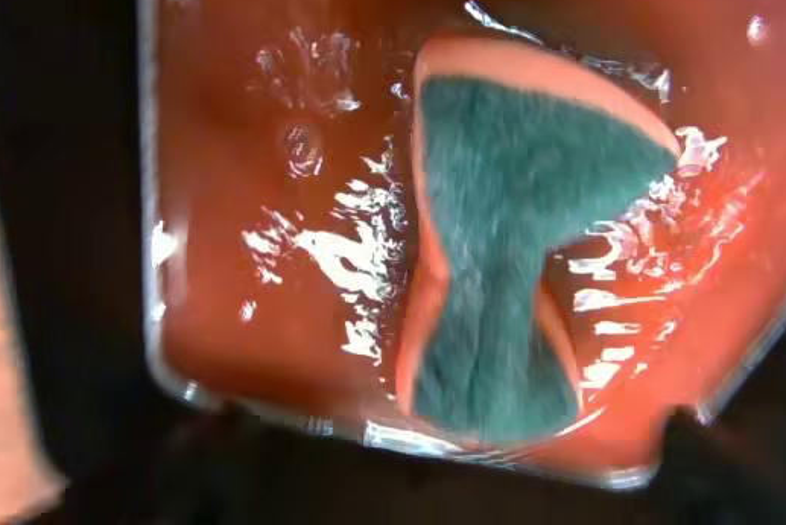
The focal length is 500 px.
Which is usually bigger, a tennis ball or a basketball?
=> a basketball
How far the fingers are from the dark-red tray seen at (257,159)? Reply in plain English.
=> The gap from the gripper tips to the dark-red tray seen at (257,159) is around 7.8 cm.
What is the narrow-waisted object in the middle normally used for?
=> scrubbing dishes
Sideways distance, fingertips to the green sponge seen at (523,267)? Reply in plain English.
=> Laterally, the green sponge seen at (523,267) lies away from the gripper tips by 1.5 cm right.
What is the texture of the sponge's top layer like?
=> rough and fibrous
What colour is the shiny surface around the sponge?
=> red
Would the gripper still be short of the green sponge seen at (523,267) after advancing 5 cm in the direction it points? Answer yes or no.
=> No.
